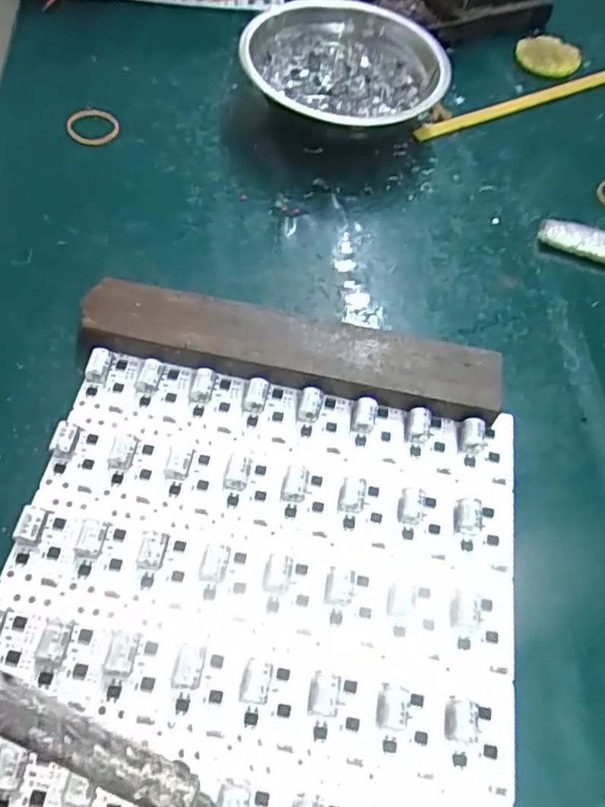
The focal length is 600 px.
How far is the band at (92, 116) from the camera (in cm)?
37.3
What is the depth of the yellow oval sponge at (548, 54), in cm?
43.3
